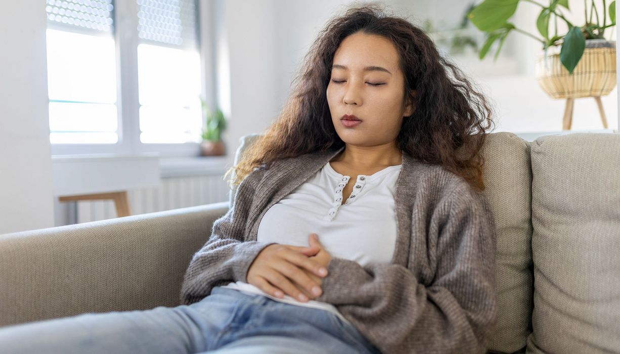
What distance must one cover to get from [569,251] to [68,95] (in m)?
2.46

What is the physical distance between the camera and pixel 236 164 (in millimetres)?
1444

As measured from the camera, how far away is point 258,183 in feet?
4.14

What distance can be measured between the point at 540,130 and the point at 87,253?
2460mm

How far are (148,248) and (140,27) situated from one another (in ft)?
7.04

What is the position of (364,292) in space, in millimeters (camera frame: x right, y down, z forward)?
(92, 192, 895)

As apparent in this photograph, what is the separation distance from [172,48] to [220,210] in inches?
81.1

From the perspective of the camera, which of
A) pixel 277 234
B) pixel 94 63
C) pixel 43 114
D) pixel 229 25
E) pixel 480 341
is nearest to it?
pixel 480 341

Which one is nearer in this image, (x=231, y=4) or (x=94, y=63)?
(x=94, y=63)

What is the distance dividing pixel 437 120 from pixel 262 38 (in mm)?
2593

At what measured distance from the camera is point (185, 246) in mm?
1311

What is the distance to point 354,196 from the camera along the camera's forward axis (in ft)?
3.71

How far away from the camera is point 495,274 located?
3.29 feet

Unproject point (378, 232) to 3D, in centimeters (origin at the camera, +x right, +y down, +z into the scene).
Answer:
(13, 11, 102)

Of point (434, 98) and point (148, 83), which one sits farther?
point (148, 83)

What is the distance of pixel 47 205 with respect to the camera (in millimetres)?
1661

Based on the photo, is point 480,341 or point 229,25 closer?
point 480,341

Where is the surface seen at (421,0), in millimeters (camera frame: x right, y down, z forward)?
(646, -1025, 3113)

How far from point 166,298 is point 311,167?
46 cm

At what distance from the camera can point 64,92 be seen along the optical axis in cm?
268

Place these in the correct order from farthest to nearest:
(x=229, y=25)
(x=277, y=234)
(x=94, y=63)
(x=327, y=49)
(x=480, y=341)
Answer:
(x=229, y=25), (x=94, y=63), (x=327, y=49), (x=277, y=234), (x=480, y=341)

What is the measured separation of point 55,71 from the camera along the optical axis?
2.63m

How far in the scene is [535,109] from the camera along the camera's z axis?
9.34ft
